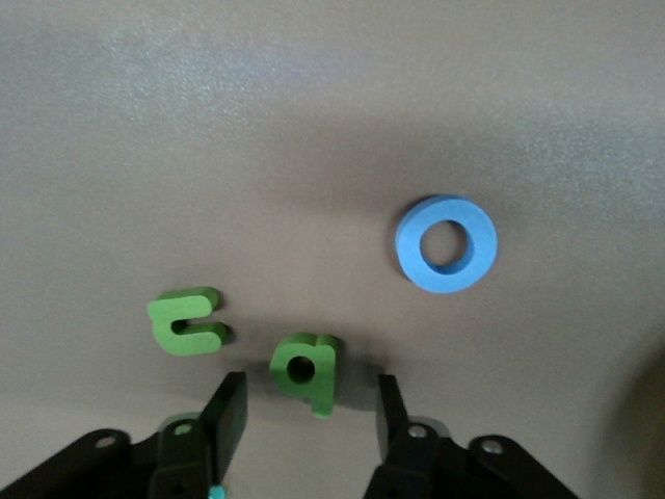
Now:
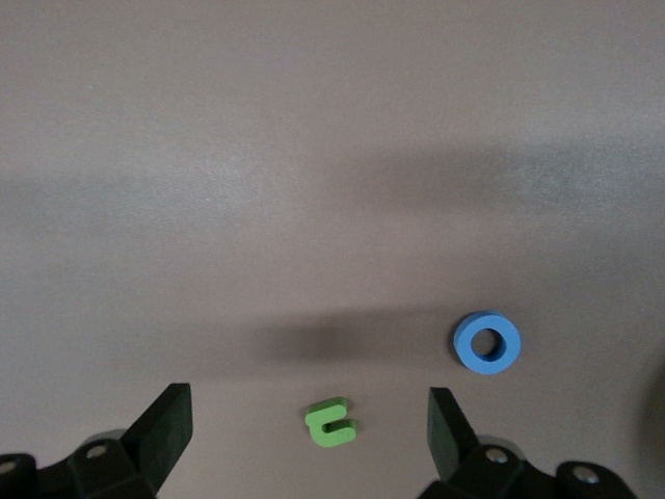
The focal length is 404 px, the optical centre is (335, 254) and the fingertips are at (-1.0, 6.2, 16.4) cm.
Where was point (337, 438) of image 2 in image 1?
[192, 344]
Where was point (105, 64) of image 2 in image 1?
out of view
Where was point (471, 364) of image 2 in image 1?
[415, 274]
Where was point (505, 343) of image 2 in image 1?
[472, 248]
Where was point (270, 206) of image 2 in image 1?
out of view
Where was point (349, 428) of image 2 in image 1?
[213, 334]
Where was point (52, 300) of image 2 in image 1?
out of view
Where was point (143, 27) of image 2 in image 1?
out of view
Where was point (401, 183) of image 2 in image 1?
out of view
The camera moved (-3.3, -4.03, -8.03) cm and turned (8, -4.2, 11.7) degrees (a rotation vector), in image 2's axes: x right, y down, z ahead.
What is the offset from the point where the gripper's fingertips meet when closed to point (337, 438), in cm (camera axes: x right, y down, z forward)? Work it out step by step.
Match in image 1: (192, 344)
Lens distortion: small
With the camera's turn undone = (192, 344) rotated by (-8, 4.2, -11.7) degrees = (246, 428)
Shift in x = 246 − 337 = -91 px
Pixels from centre = 246 − 335 = -89 px
Depth = (focal length × move right − pixels from centre × move ahead) / shift = (404 × (-3.3) − (-89) × (-8.03)) / (-91) = (-1333.2 − 714.67) / (-91) = -2047.87 / (-91) = 22.5 cm
Right of the camera = (x − centre x) × depth / focal length = (337 − 335) × 22.5 / 404 = 0.1 cm
Down from the camera = (y − centre y) × depth / focal length = (438 − 254) × 22.5 / 404 = 10.2 cm
From the fingertips = (right, down, depth) − fingertips = (0.1, 10.2, 22.5) − (-1.0, 6.2, 16.4) = (1.1, 4.0, 6.1) cm
Between the fingers? no
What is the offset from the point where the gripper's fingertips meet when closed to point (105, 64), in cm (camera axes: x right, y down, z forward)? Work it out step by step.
Match in image 1: out of view, so can't triangulate
Depth by eye ≈ 20.6 cm
Right of the camera ≈ -11.9 cm
Down from the camera ≈ -9.8 cm
From the fingertips = (right, down, depth) − fingertips = (-11.9, -9.8, 20.6) − (-1.0, 6.2, 16.4) = (-10.9, -16.0, 4.2) cm
Between the fingers? no
